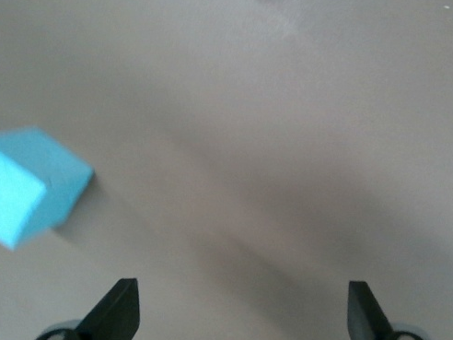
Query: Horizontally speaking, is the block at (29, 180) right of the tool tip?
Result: No.
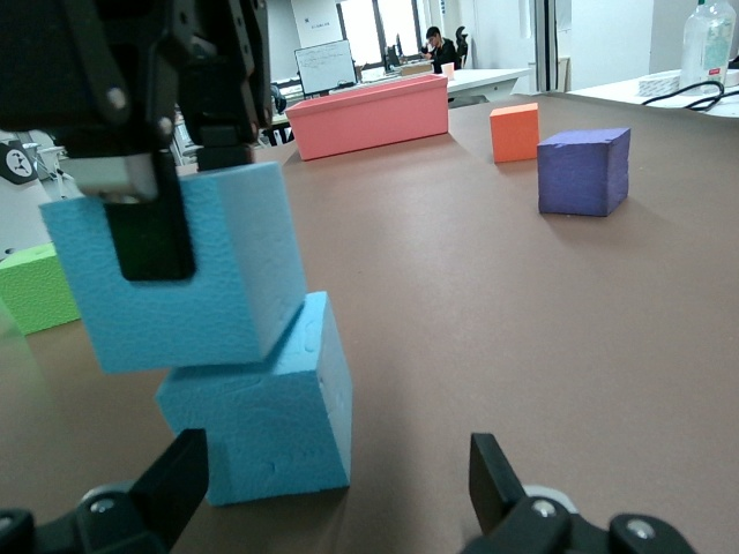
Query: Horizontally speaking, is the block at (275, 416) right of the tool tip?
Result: No.
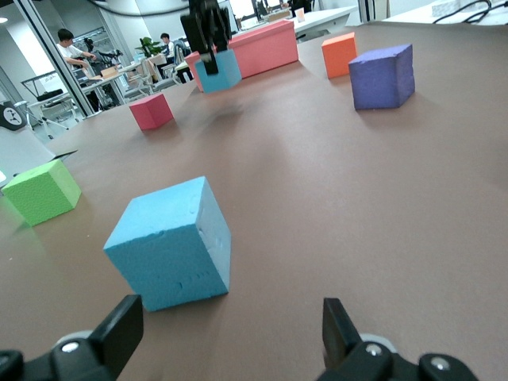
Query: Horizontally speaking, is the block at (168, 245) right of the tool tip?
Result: No.
